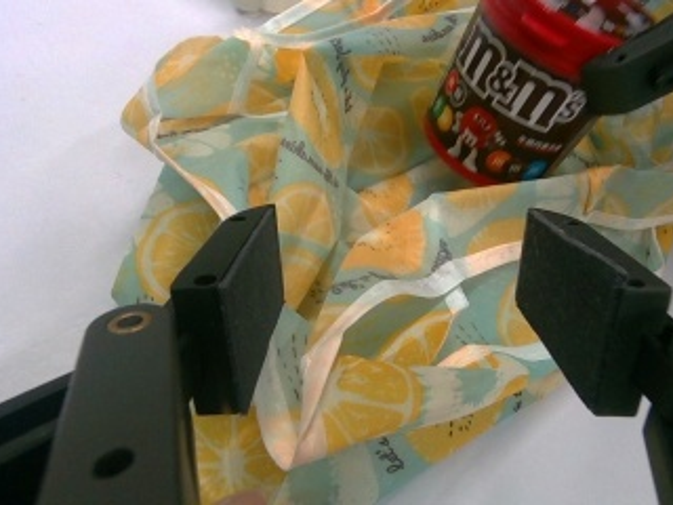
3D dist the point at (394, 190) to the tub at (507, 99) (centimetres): 7.1
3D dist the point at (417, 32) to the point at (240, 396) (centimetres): 17.3
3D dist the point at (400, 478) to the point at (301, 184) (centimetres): 10.2
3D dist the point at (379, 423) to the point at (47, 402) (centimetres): 6.3
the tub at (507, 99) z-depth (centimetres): 16.4
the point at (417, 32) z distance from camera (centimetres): 19.4
